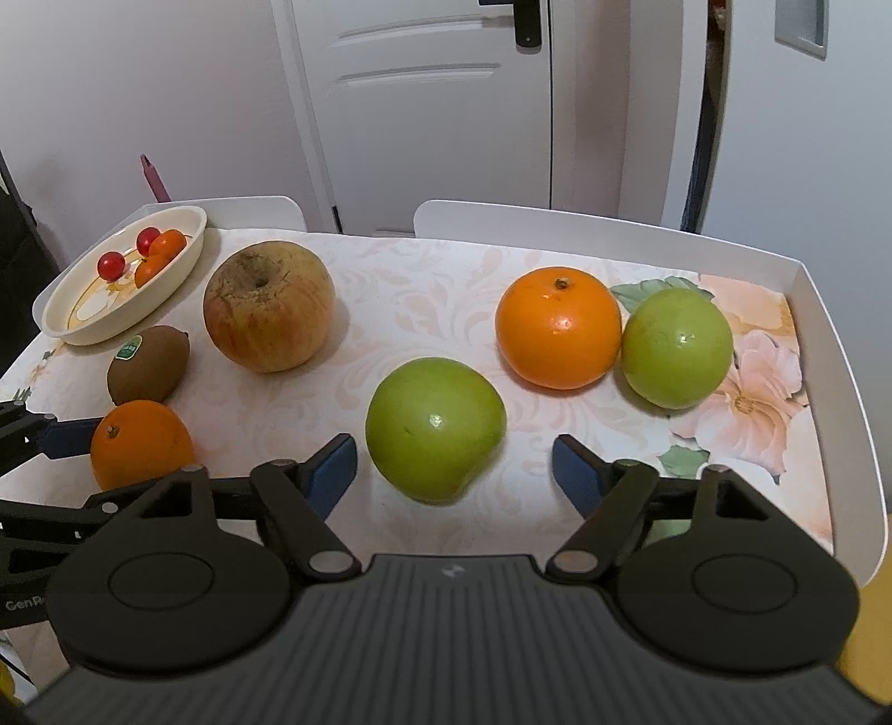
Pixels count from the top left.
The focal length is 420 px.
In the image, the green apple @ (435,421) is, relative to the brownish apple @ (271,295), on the right.
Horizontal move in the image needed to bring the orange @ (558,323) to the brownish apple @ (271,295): left.
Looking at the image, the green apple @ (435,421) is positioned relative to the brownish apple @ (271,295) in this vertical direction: down.
